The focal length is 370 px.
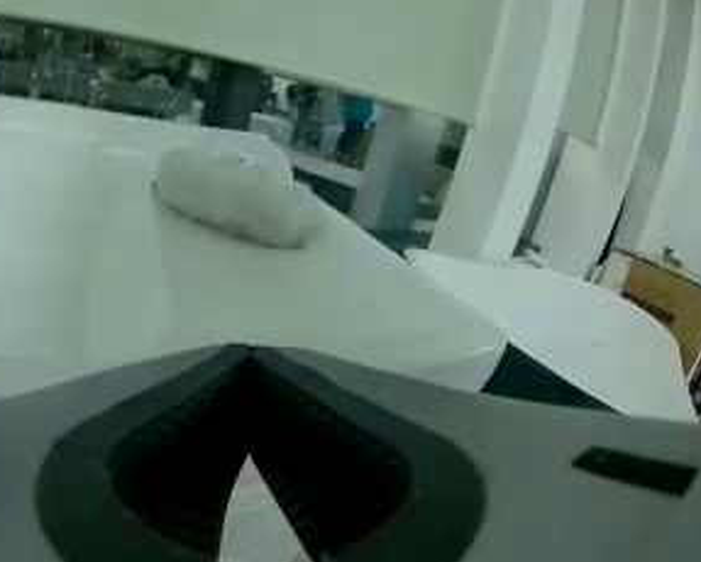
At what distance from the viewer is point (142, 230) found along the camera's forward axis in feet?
0.944

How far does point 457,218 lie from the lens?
1264mm

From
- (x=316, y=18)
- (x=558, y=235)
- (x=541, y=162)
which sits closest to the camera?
(x=316, y=18)

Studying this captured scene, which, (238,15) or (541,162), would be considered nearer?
(238,15)

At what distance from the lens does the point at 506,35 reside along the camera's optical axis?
3.308 feet

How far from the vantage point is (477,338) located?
0.267 metres

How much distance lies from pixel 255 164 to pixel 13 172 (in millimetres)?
290

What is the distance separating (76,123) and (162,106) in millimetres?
836

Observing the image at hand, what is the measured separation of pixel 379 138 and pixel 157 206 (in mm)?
1323

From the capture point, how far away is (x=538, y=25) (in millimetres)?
936

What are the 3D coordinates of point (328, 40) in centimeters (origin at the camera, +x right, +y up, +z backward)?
(-2.5, 54.1, -72.8)

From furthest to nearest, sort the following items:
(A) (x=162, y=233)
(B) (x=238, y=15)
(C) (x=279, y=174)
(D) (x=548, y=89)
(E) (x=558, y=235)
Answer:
(E) (x=558, y=235) > (D) (x=548, y=89) > (B) (x=238, y=15) > (C) (x=279, y=174) > (A) (x=162, y=233)

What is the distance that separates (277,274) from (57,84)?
123.9cm

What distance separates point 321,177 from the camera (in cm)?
163.1

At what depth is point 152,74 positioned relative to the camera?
1.019m

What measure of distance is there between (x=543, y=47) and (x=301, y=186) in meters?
1.040

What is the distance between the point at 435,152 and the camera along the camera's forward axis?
5.062 ft

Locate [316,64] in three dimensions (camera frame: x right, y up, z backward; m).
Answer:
(-0.058, 0.487, -0.745)

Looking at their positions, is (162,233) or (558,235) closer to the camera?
(162,233)

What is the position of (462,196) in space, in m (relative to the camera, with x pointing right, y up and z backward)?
(0.381, 0.265, -1.240)

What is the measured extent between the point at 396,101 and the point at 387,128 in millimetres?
559

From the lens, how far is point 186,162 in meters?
0.321

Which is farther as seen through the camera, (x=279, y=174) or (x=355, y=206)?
(x=355, y=206)
